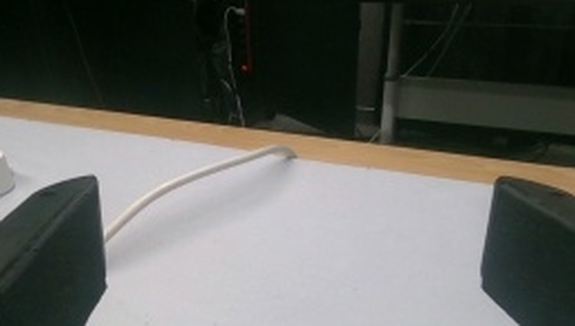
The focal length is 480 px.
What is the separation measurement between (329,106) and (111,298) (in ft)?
6.34

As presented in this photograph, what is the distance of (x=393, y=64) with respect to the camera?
169.3cm

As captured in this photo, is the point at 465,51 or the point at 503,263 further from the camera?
the point at 465,51

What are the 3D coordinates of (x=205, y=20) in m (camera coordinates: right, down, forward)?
(-0.325, -0.561, 1.872)

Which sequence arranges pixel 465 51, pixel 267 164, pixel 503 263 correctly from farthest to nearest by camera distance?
pixel 465 51
pixel 267 164
pixel 503 263

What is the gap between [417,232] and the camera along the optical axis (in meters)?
0.34

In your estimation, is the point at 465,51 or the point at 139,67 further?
the point at 465,51

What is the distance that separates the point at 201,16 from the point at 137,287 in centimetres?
171.1

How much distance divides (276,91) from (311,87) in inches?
8.23

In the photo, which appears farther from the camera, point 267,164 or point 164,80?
point 164,80

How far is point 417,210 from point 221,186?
6.19 inches

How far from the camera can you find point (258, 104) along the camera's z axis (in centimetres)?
235.5

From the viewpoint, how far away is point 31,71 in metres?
1.51

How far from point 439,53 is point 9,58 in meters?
1.66

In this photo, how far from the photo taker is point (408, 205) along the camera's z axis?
376 millimetres

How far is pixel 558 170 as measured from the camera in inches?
18.69

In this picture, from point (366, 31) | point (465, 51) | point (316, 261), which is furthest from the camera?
point (465, 51)

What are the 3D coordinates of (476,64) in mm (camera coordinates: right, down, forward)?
(774, -404, 2064)

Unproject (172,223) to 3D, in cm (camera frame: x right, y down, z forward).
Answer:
(-8.5, 4.5, 34.7)

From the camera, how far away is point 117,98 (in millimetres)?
1687

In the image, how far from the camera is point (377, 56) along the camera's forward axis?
6.162ft

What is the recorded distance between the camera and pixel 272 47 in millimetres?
2229

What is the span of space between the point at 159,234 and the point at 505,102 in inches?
61.80
